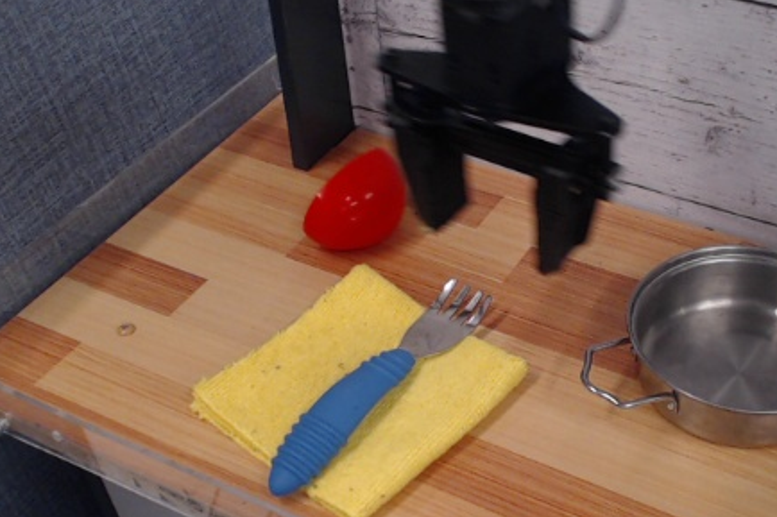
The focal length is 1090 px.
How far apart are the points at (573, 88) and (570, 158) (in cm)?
2.7
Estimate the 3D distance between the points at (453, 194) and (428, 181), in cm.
2.3
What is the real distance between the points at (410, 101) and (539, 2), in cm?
6.7
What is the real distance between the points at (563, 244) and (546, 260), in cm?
1.3
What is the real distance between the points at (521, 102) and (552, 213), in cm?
4.1
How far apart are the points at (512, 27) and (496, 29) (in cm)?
0.6
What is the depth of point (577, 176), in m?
0.383
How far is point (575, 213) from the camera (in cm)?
39.4
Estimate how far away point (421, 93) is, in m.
0.412
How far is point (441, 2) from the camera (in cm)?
35.4
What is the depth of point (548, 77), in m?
0.395
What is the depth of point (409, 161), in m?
0.420
